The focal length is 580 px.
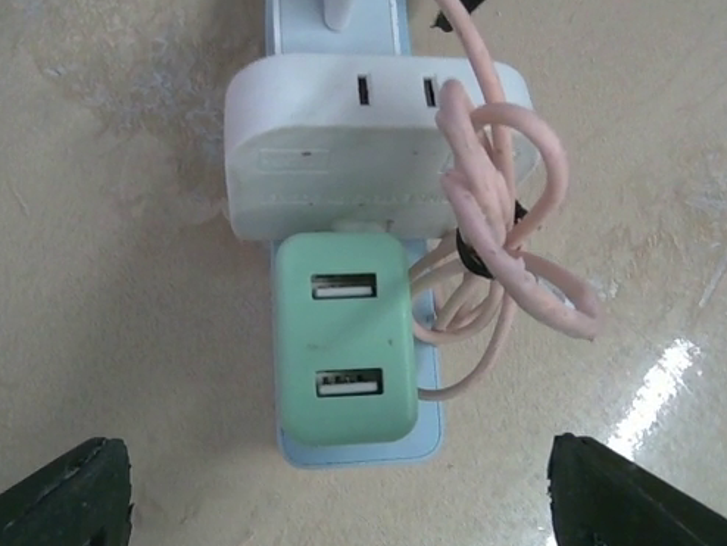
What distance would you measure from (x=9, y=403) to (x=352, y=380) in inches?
4.46

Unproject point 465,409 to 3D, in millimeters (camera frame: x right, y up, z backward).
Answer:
(32, -43, -182)

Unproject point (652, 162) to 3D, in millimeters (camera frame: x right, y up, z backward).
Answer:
(105, 40, -214)

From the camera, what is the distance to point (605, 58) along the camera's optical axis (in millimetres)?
221

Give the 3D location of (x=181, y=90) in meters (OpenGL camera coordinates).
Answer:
(-0.061, 0.061, -0.189)

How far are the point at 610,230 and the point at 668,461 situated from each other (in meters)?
0.078

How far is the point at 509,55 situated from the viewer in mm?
214

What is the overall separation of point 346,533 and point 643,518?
4.37 inches

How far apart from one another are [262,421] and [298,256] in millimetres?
80

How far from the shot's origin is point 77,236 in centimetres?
17.2

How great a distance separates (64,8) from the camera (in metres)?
0.188

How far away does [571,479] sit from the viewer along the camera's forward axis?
0.293 ft

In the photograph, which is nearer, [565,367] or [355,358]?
[355,358]

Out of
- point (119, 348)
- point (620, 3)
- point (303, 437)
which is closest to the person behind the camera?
point (303, 437)

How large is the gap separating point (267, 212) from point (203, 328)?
2.42 inches

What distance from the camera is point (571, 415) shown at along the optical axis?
188 mm

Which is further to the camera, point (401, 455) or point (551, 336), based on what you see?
point (551, 336)

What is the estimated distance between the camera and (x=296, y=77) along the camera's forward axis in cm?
10.5

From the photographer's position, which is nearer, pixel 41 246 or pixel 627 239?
pixel 41 246

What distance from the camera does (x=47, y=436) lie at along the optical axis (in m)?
0.159

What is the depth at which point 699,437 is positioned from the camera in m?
0.194

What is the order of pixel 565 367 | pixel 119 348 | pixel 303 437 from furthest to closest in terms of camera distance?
pixel 565 367
pixel 119 348
pixel 303 437

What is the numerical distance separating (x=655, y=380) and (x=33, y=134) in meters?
0.218
